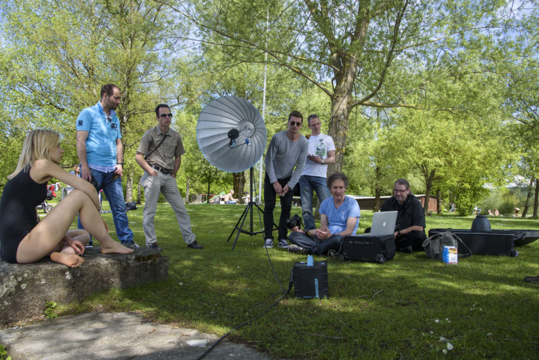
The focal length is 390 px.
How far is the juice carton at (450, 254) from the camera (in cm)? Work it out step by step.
Opposite edges: (449, 245), (449, 264)
True size ≈ 27.6 cm
Apparent size = 264 - 245 = 19 px
Depth = focal length · true size / apparent size = 390 · 27.6 / 19 = 566.5 cm
